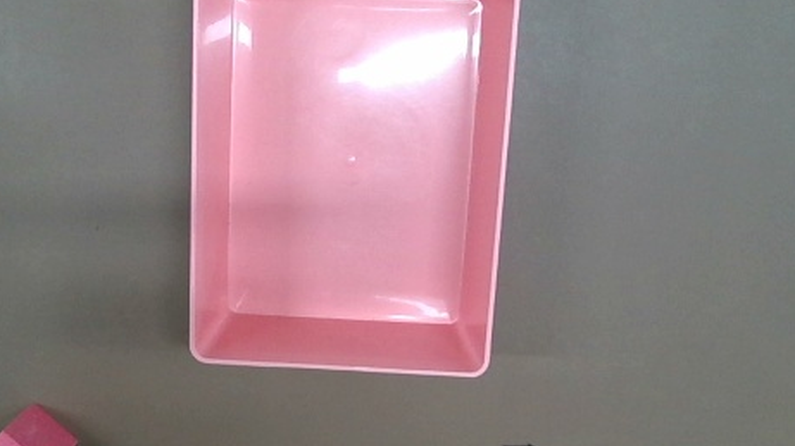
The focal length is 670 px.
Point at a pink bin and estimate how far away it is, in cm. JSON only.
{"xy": [209, 143], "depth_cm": 54.3}
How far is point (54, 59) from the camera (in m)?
0.596
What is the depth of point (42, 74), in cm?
59.9
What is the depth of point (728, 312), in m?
0.623
